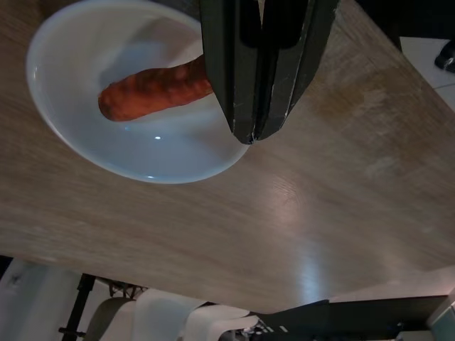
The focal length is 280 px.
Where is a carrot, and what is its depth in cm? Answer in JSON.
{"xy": [152, 90], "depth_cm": 18.4}
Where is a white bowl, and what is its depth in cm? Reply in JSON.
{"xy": [141, 150], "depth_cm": 24.8}
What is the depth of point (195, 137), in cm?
24.9
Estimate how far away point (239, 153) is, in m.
0.230
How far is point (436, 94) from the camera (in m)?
0.243
